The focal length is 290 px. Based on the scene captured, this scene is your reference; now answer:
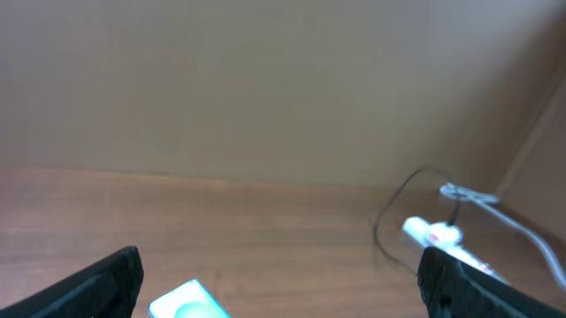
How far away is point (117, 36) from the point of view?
49.3 centimetres

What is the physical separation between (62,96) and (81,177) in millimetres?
157

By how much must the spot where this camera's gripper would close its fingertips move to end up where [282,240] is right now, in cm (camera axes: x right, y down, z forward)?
(-0.1, 11.2, 42.1)

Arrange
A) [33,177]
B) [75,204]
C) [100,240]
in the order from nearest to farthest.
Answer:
[100,240] → [75,204] → [33,177]

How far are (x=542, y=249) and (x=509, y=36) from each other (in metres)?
0.533

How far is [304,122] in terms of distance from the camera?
2.172ft

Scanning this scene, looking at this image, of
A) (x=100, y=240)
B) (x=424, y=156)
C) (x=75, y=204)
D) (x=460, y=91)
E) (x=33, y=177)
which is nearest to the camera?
(x=100, y=240)

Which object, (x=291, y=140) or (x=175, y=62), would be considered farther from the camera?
(x=291, y=140)

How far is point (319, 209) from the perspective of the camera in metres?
0.646

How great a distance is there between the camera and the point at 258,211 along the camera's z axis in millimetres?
586

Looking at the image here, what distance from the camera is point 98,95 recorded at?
0.525m

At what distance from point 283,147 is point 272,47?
22.2 centimetres

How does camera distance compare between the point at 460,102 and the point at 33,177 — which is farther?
the point at 460,102

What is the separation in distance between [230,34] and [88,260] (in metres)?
0.437

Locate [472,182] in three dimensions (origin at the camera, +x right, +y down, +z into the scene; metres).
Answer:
(0.604, 0.072, 0.908)

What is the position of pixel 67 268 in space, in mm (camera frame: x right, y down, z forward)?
(-281, 142, 369)

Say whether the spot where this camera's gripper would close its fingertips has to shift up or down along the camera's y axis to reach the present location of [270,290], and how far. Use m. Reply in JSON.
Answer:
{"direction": "down", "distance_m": 0.154}

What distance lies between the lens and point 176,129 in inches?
23.30

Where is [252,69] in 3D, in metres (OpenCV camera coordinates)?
(-0.063, -0.183, 0.578)

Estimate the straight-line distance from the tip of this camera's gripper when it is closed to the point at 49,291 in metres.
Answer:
0.060

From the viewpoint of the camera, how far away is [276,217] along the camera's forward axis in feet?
1.900

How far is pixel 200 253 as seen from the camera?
0.444 m

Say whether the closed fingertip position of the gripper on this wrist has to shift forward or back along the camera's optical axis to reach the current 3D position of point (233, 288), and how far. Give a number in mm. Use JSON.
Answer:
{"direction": "forward", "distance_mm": 303}

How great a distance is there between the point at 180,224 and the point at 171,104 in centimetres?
23.7

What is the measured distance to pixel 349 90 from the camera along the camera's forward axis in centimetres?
65.6

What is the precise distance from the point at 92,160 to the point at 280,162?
39.7 cm
